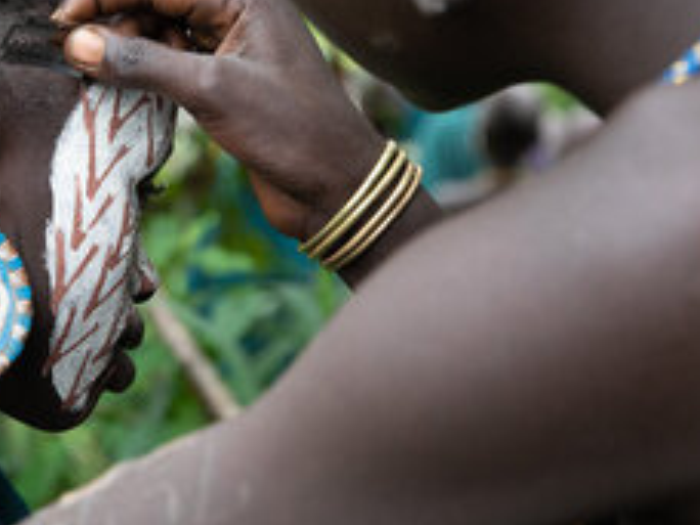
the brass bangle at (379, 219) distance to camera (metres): 1.29
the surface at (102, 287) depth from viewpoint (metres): 1.27
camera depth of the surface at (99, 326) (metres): 1.28
